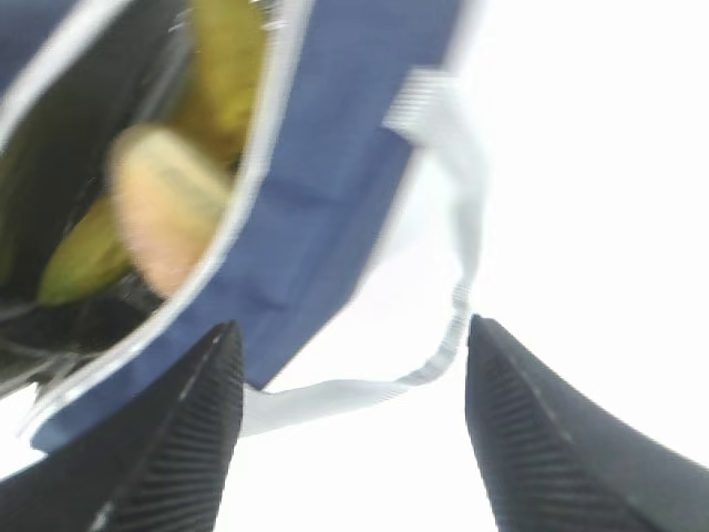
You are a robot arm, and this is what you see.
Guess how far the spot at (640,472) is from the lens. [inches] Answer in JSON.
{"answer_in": 2.6}
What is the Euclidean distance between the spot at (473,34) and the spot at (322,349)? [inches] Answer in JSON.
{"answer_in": 8.6}
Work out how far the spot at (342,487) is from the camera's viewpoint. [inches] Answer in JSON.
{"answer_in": 12.8}
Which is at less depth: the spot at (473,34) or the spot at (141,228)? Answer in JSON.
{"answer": "spot at (141,228)"}
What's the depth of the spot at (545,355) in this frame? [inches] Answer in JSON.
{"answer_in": 11.9}
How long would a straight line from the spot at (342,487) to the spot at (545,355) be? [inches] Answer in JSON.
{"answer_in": 5.6}
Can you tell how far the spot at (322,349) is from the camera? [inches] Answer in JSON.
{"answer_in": 13.5}
